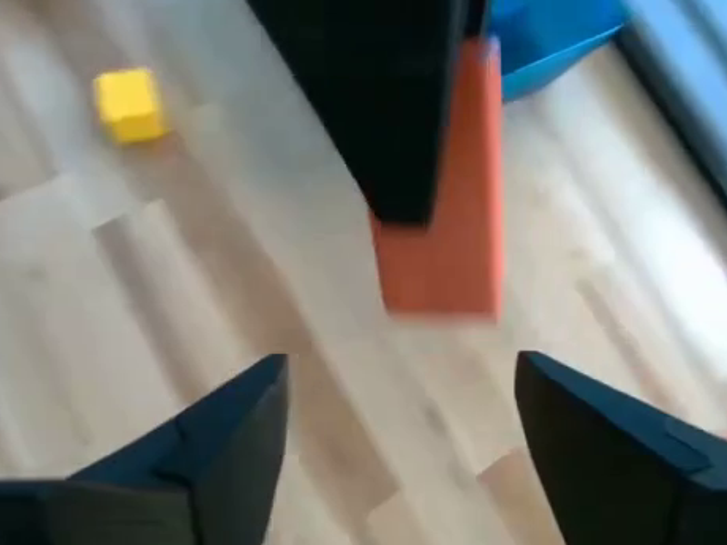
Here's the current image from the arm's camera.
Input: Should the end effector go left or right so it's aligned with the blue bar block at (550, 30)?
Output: Right.
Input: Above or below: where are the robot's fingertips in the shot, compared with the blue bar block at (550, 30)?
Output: Below.
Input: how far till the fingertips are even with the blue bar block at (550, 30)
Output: 32.3 cm.
